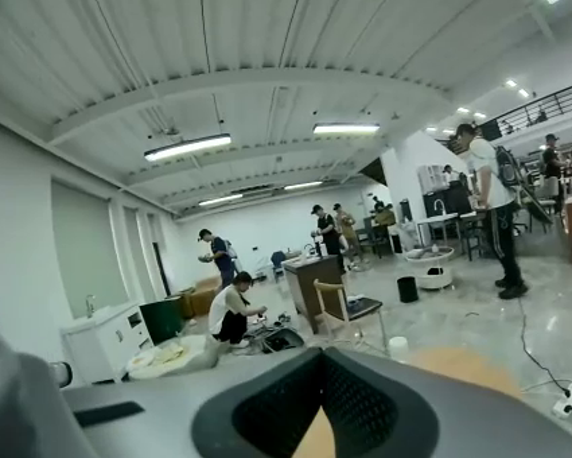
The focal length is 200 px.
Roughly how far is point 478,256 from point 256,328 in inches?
149.44

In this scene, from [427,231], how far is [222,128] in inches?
167.37

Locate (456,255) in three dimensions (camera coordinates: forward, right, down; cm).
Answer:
(300.6, 320.4, 44.6)

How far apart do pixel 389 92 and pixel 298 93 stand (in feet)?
4.210

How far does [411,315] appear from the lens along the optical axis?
5.580ft

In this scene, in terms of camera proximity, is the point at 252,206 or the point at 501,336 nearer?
the point at 501,336

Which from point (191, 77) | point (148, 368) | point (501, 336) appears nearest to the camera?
point (501, 336)

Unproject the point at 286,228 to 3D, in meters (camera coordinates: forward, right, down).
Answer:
(5.544, -0.005, -0.021)

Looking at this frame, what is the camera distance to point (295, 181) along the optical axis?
532.6 centimetres

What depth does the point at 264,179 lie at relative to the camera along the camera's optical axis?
535.9cm

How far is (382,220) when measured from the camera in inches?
190.05

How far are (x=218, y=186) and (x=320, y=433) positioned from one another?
18.232 ft

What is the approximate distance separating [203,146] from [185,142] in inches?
10.38

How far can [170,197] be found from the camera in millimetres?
5173

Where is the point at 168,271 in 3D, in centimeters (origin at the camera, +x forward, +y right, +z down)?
(508.0, -309.9, 105.0)

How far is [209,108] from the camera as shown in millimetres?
2475

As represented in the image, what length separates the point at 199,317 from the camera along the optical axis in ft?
12.971

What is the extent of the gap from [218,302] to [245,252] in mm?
3249

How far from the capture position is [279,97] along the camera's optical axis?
2571 millimetres

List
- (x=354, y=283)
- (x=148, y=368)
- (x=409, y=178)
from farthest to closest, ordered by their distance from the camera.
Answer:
(x=409, y=178) → (x=354, y=283) → (x=148, y=368)

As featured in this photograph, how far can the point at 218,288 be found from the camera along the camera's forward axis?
4.366 metres

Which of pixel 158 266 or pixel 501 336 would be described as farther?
pixel 158 266

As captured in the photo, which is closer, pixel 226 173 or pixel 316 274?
pixel 316 274
